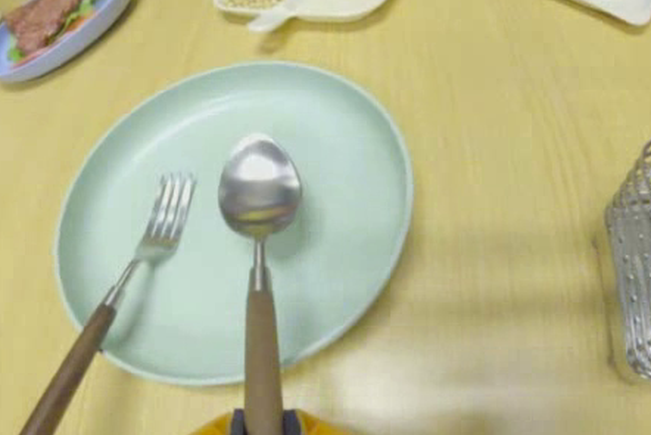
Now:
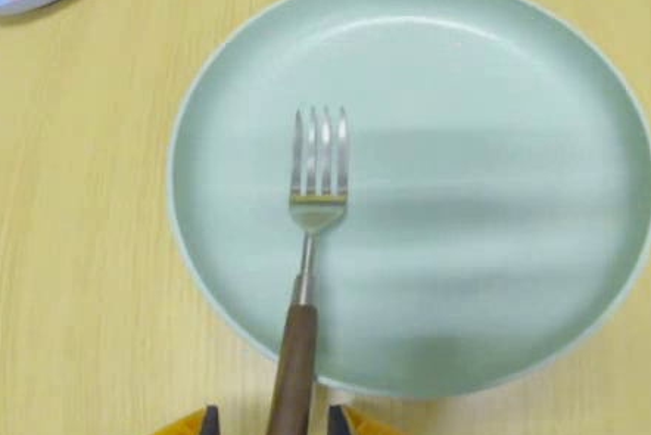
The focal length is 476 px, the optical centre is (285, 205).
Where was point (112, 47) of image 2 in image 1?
[73, 118]
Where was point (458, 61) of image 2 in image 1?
[289, 136]
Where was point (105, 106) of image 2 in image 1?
[58, 164]
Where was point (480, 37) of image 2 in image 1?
[314, 115]
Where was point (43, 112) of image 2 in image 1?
[21, 164]
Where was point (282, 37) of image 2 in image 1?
[165, 119]
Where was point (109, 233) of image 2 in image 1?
[40, 253]
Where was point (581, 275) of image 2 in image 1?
[327, 313]
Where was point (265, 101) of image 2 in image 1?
[146, 167]
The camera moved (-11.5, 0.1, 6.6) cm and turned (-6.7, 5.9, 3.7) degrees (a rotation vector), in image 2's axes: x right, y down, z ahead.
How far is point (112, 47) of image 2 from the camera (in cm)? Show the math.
Match in image 1: (73, 118)
Lens distortion: too large to triangulate
Depth ≈ 27.5 cm
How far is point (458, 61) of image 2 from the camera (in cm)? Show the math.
Match in image 1: (289, 136)
Lens distortion: too large to triangulate
Depth ≈ 21.1 cm
